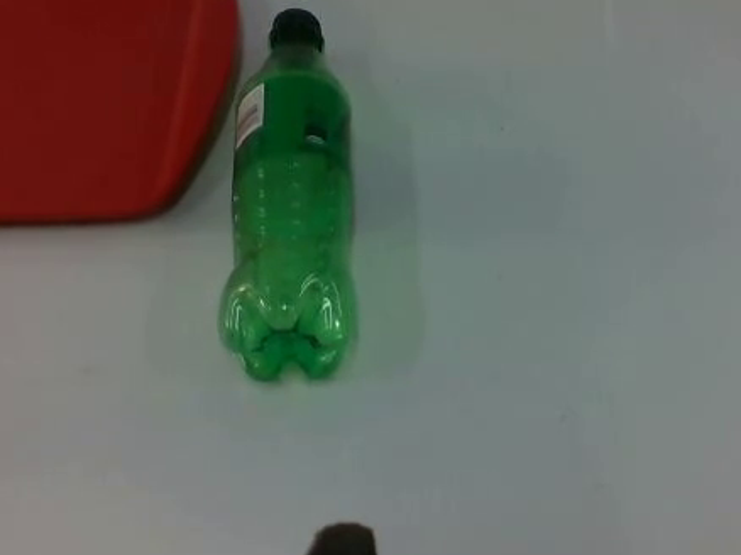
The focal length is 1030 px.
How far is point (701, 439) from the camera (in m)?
0.454
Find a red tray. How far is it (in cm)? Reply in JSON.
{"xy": [53, 75], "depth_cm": 62.4}
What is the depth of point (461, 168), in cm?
56.9
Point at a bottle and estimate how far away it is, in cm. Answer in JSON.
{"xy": [290, 295], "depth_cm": 45.0}
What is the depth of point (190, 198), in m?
0.560
